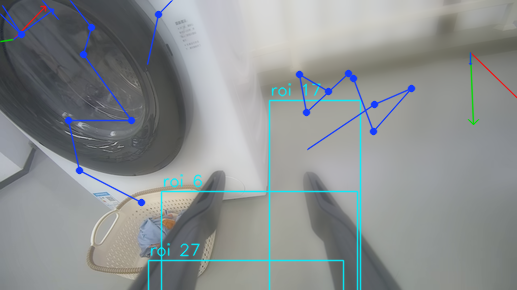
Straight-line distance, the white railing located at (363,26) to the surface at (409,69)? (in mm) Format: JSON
{"estimate_mm": 314}
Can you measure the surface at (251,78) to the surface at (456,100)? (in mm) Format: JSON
{"estimate_mm": 758}
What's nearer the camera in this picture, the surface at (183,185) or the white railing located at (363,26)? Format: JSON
{"estimate": "surface at (183,185)"}
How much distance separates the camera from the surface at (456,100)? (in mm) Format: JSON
{"estimate_mm": 711}
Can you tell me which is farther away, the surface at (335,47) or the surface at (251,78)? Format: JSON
{"estimate": "surface at (335,47)"}
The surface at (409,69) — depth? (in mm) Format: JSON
{"estimate_mm": 981}
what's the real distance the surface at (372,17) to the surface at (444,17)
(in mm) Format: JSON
{"estimate_mm": 397}
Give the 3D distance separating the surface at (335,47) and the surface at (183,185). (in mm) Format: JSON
{"estimate_mm": 1180}
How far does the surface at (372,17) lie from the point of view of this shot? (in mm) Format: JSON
{"estimate_mm": 1013}
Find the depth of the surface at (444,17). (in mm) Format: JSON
{"estimate_mm": 1010}
